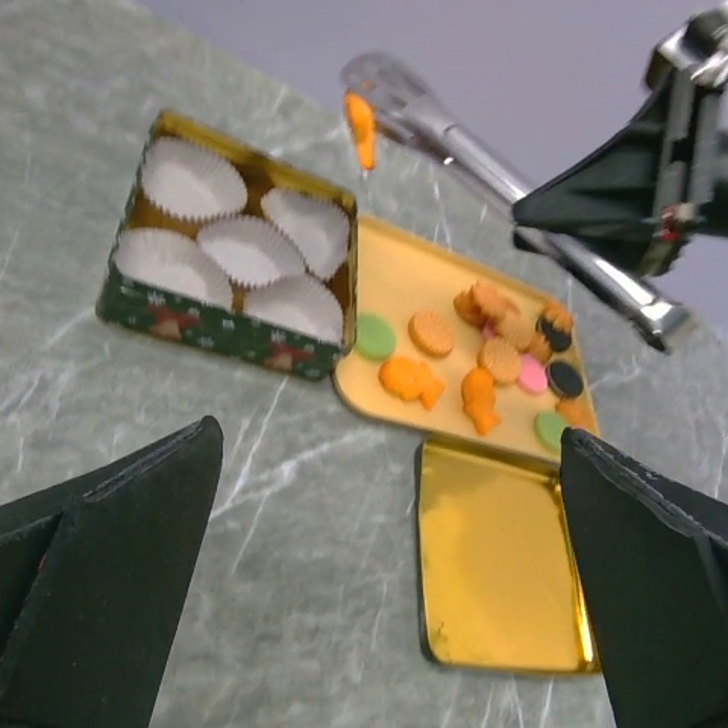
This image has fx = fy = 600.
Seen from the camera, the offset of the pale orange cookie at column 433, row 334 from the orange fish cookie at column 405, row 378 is 2.5 cm right, 4.0 cm up and 5.1 cm forward.
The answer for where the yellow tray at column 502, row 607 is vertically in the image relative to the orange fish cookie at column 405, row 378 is down.
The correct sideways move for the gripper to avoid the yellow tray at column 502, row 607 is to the left.
